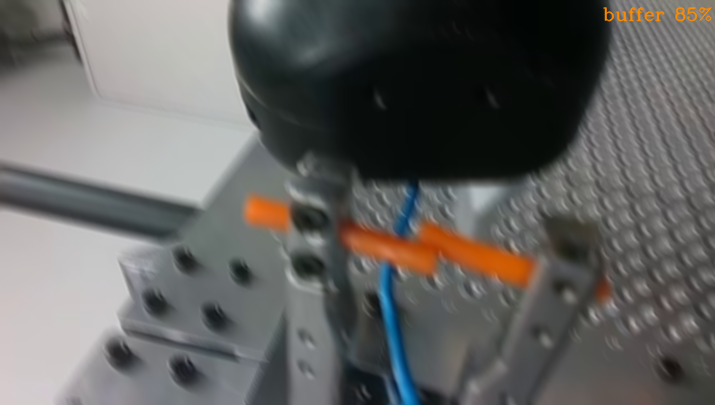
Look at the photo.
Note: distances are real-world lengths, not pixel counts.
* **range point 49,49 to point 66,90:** 1.2 feet.
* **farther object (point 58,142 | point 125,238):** Point 58,142.
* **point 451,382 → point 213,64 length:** 4.8 feet.
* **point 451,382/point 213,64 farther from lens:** Point 213,64.
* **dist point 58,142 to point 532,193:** 5.2 feet.
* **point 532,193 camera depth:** 1.1 feet.
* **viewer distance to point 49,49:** 6.5 feet.
